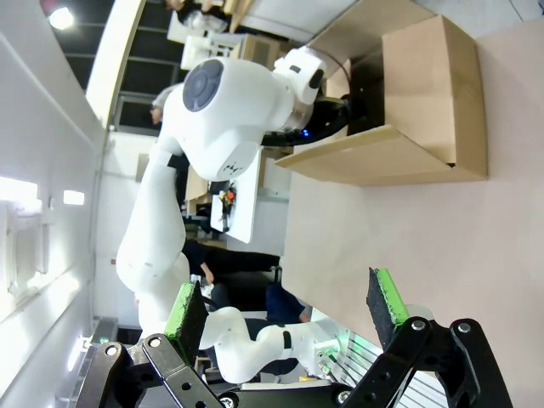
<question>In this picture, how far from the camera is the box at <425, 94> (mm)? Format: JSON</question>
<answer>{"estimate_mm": 389}</answer>
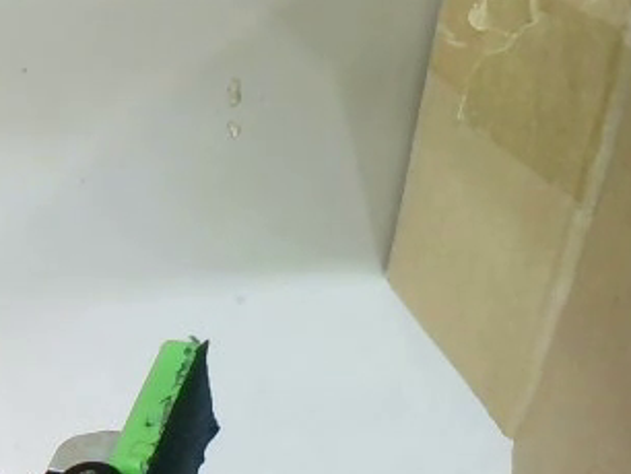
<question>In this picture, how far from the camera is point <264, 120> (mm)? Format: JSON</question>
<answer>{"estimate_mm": 270}</answer>
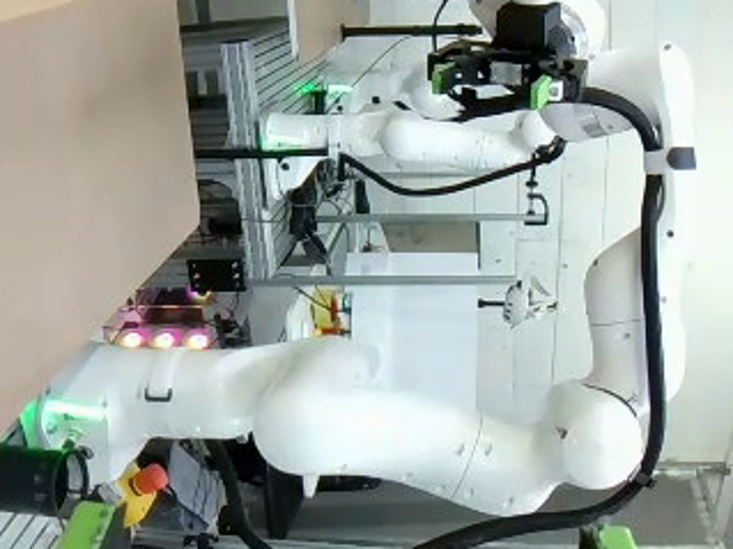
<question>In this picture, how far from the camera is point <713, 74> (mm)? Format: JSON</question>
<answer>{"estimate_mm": 3265}</answer>
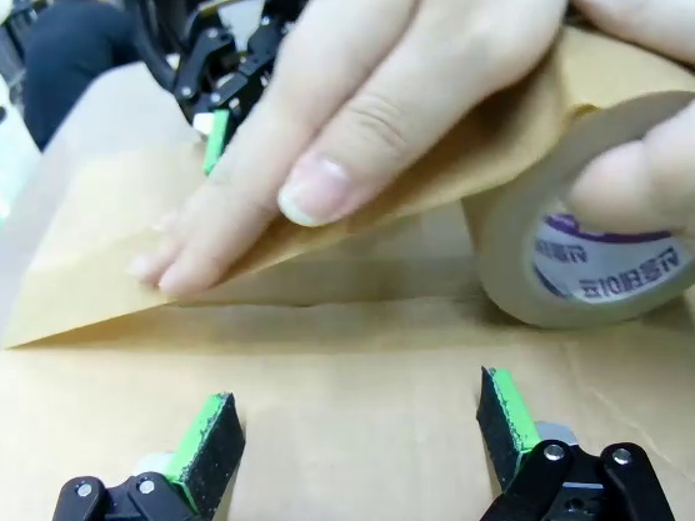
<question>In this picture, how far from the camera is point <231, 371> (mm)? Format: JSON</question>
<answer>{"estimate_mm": 154}</answer>
